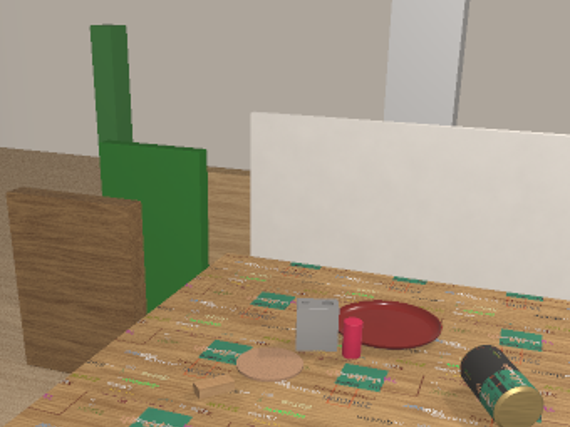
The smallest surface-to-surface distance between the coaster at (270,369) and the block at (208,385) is 1.2 inches.
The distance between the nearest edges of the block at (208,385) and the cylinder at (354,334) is 7.4 inches.
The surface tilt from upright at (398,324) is 90°.
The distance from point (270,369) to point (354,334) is 5.4 inches.
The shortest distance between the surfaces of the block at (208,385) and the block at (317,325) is 5.6 inches.
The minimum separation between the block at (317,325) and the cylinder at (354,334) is 0.4 inches.
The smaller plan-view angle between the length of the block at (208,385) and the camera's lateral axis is 28°.
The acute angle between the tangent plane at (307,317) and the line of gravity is 2°.
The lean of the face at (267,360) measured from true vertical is 90°.
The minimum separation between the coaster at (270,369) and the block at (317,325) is 0.5 inches.
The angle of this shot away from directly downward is 74°.
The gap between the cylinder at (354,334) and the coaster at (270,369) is 2.5 inches.
